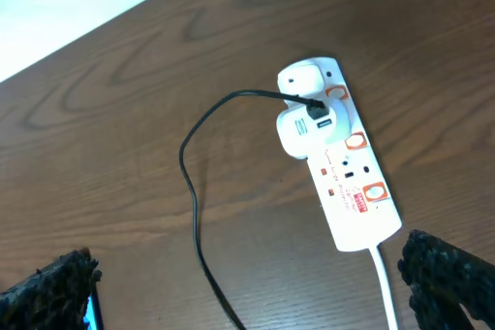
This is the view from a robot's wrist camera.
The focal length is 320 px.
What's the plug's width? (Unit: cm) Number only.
4.4

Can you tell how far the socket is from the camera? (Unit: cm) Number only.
30.9

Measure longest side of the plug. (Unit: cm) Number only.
6.8

